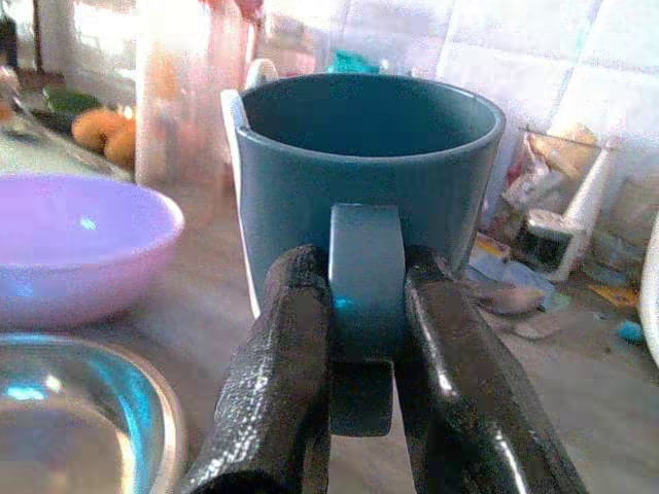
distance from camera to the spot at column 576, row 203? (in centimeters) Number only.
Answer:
47.9
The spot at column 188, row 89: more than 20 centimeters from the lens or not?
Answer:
Yes.
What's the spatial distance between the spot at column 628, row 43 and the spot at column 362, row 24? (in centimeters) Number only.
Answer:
34.9
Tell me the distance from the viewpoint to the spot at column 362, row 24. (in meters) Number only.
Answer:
0.636
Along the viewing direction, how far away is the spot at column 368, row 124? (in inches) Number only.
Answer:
6.1
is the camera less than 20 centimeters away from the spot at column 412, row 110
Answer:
Yes.
